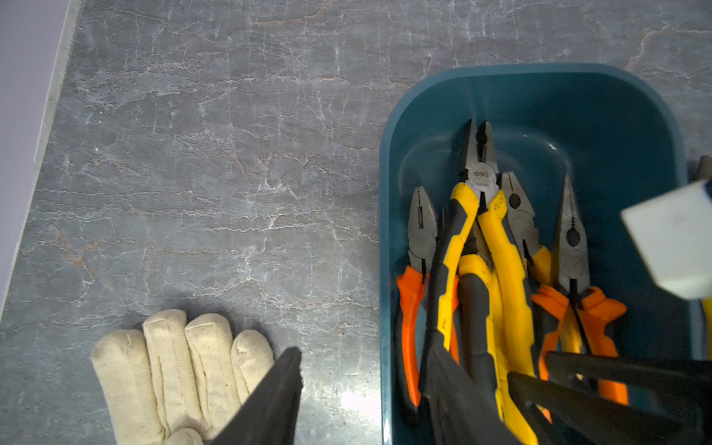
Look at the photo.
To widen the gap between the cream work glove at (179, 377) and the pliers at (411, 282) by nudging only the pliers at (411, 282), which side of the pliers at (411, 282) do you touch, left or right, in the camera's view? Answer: Left
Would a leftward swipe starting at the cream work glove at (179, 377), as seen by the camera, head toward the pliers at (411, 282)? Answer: No
